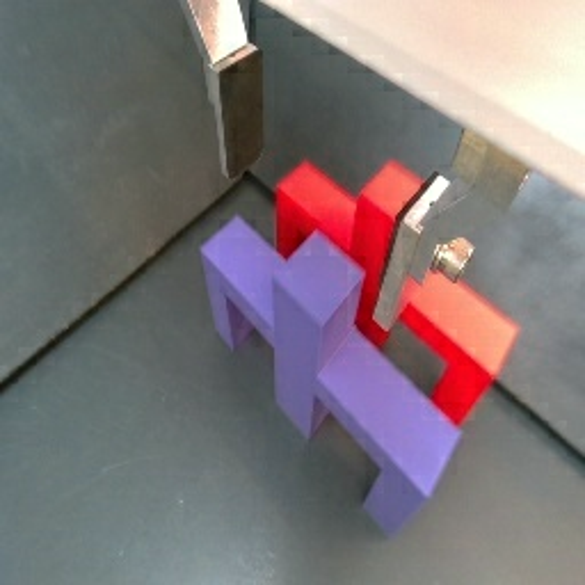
How far back from the lens is point x=99, y=81?
26.8 centimetres
How far back from the lens is point x=99, y=481?
21.5 centimetres
How far back from the lens is point x=161, y=490?
21.4 centimetres
How far back from the lens is point x=113, y=37?
27.3 centimetres
How far back from the lens is point x=444, y=305?
19.9 centimetres
How far back from the lens is point x=110, y=517?
20.6 centimetres
